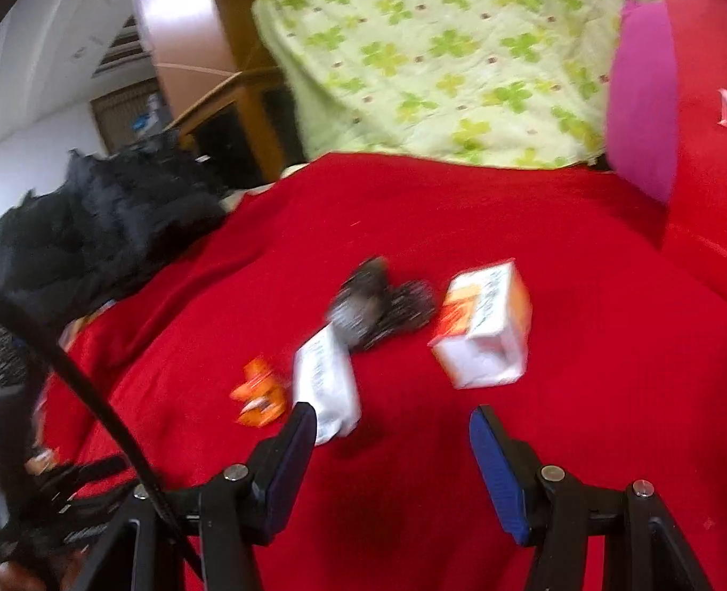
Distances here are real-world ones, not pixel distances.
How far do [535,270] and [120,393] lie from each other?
1.926 ft

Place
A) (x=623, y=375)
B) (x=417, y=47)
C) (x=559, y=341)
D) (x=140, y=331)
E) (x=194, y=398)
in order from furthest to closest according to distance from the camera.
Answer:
1. (x=417, y=47)
2. (x=140, y=331)
3. (x=194, y=398)
4. (x=559, y=341)
5. (x=623, y=375)

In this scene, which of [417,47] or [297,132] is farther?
[297,132]

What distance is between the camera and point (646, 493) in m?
0.05

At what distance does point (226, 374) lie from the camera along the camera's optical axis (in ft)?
1.07

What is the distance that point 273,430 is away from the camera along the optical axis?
0.797 feet

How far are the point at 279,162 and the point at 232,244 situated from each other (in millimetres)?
471

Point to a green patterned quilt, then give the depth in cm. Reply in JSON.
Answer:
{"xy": [437, 53], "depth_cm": 69.3}

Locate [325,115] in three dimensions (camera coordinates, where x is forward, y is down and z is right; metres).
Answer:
(0.942, -0.582, -0.130)

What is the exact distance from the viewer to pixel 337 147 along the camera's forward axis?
0.99 meters

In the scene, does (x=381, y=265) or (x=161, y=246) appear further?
(x=161, y=246)

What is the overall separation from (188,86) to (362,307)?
1131 millimetres

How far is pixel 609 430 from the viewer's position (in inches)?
5.67

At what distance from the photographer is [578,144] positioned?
577mm

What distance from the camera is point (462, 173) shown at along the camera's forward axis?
582mm

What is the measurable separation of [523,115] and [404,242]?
53.0cm

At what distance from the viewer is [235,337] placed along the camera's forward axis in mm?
383

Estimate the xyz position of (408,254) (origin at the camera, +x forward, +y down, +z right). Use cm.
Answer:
(39.6, -5.0, 5.4)
